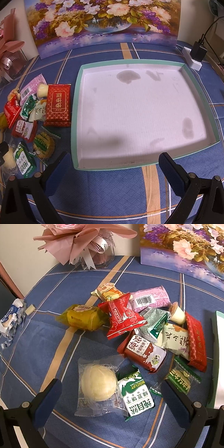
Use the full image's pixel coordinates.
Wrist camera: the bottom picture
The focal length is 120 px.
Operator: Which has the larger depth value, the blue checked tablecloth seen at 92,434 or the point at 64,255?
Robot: The farther one is the point at 64,255.
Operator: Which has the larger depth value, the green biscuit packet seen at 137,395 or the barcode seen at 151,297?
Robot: The farther one is the barcode.
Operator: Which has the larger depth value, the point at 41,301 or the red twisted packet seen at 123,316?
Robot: The farther one is the point at 41,301.
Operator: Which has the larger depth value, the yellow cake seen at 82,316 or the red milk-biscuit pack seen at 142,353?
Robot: The farther one is the yellow cake.
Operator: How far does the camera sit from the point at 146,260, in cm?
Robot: Depth: 35.0cm.
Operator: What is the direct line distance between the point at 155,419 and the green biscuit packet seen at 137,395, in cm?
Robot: About 6.0cm.
